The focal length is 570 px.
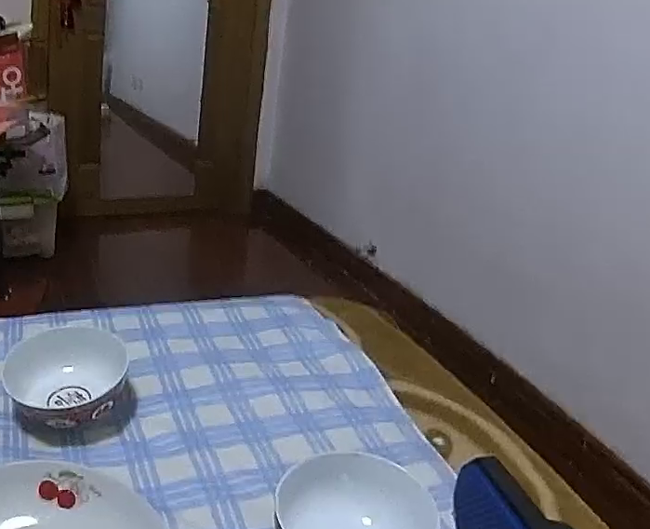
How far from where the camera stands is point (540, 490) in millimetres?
484

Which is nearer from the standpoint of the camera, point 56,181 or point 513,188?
point 513,188

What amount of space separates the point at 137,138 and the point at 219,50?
0.479 metres

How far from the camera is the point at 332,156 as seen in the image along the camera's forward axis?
6.576 ft

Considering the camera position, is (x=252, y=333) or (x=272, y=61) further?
(x=272, y=61)

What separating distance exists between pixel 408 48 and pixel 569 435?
3.695 ft

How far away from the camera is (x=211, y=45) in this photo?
2090 mm

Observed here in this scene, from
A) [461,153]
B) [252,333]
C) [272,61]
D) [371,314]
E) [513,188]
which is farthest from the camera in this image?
[272,61]

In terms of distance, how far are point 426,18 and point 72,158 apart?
1.345 metres

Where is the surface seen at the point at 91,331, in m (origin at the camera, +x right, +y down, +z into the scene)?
(-0.213, 0.061, 0.494)

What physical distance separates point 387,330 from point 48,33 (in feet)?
5.511

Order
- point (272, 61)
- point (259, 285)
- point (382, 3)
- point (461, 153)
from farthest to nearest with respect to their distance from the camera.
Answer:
point (272, 61) → point (259, 285) → point (382, 3) → point (461, 153)

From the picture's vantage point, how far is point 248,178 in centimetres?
240.3

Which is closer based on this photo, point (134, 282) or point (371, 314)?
point (371, 314)

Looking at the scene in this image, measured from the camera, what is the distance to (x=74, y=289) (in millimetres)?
1599

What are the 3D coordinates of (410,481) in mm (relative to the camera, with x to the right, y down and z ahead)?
(66, 152, 389)

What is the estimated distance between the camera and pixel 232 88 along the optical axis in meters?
2.206

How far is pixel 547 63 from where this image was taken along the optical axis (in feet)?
3.960

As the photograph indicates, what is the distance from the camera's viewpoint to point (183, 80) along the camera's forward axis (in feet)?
7.018

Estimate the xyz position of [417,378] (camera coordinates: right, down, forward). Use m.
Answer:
(0.105, 0.124, 0.626)

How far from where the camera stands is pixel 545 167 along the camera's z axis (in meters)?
1.254

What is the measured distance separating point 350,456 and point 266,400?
141 mm

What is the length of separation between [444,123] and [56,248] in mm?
1332
